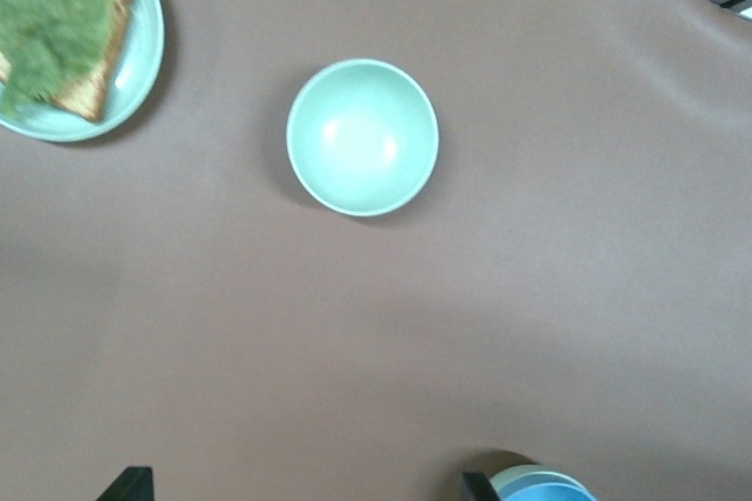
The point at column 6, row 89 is three centimetres above the table.
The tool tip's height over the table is thirty-eight centimetres.
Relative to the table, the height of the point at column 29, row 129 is two centimetres.
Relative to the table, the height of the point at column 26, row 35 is three centimetres.
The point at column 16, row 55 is three centimetres above the table.
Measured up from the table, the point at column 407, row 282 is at zero centimetres.
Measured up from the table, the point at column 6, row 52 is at three centimetres.
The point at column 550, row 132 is zero centimetres above the table.
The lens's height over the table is fifty-three centimetres.
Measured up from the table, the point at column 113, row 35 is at three centimetres.
